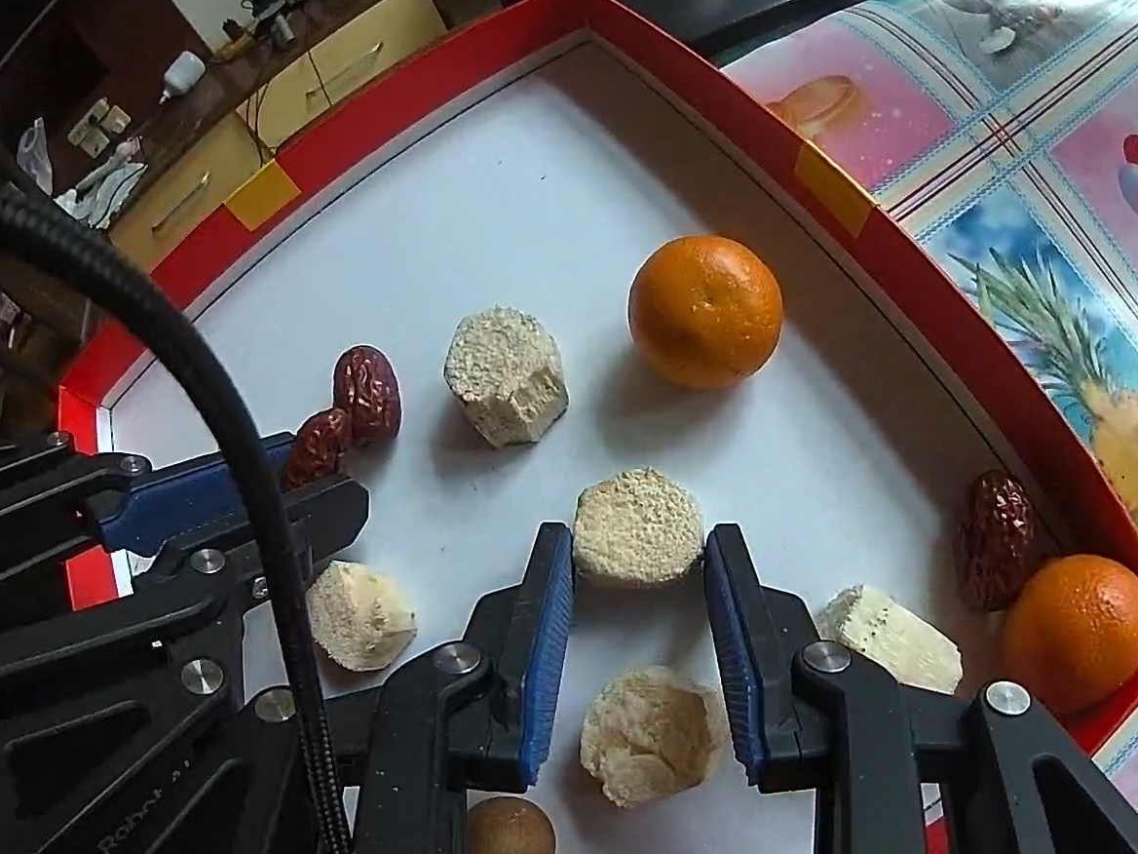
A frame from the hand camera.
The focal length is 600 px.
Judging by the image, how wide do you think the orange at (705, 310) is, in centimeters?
3.3 centimeters
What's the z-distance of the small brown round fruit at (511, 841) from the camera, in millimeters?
96 millimeters
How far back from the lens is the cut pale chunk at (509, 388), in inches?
5.0 inches
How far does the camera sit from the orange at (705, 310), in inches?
4.7 inches
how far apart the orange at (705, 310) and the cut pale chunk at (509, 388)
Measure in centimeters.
4.5 centimeters
